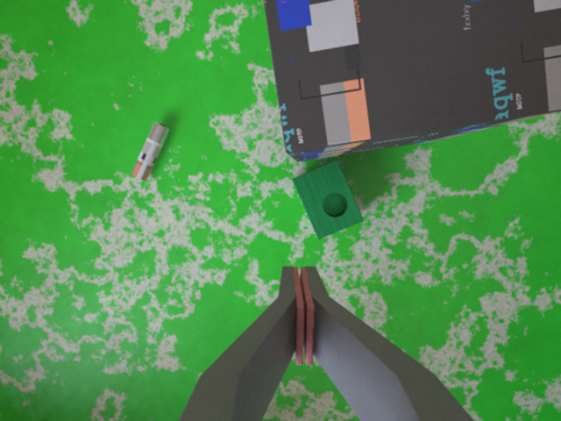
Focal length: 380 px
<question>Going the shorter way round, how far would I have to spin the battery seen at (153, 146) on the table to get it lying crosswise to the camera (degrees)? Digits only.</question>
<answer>63</answer>
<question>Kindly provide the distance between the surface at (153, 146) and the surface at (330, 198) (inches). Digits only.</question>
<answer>8.0</answer>
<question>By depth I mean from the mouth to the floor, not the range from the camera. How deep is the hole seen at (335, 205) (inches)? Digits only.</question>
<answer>1.0</answer>
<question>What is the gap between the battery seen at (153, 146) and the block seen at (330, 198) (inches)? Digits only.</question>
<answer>5.9</answer>
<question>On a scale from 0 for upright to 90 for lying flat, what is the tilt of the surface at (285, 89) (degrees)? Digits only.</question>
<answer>90</answer>
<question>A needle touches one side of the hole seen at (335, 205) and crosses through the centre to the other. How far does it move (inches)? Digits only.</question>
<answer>1.0</answer>
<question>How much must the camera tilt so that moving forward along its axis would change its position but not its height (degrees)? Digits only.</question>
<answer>83</answer>
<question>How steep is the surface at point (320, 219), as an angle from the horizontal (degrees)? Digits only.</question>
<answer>0</answer>
